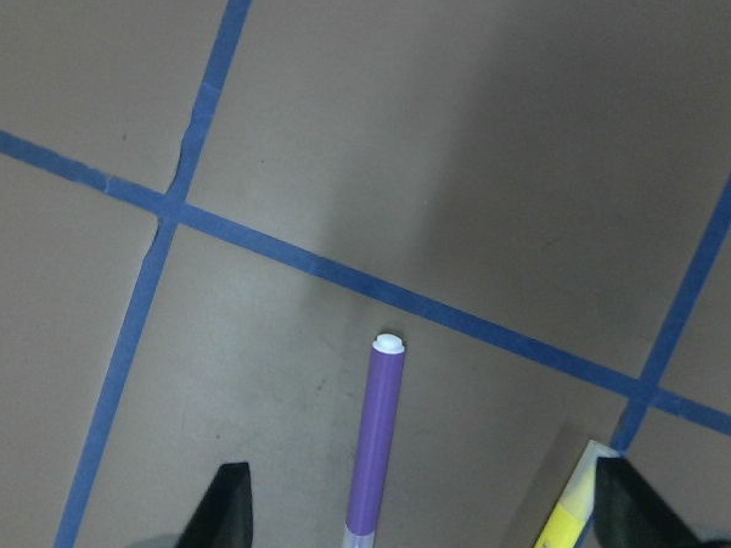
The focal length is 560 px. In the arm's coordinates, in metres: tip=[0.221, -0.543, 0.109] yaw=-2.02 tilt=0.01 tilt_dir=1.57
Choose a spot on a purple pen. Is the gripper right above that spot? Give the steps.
Purple pen: at (387, 358)
Spot straight below the gripper: (405, 366)
Error right in the picture ~ -0.008 m
Error up in the picture ~ 0.005 m
Picture right, in the arm's axes = (cos(yaw), sin(yaw)) = (cos(-2.02), sin(-2.02)) = (-0.434, -0.901)
Picture up, in the arm's axes = (-sin(yaw), cos(yaw)) = (0.901, -0.434)
Move = error right * picture right + error up * picture up = -0.008 * (-0.434, -0.901) + 0.005 * (0.901, -0.434) = (0.008, 0.005) m
Target = tip + move = (0.221, -0.543) + (0.008, 0.005) = (0.229, -0.538) m
Length of the move = sqrt(0.008**2 + 0.005**2) = 0.009 m
Lined up (within 0.02 m)? 0.009 < 0.02, so yes
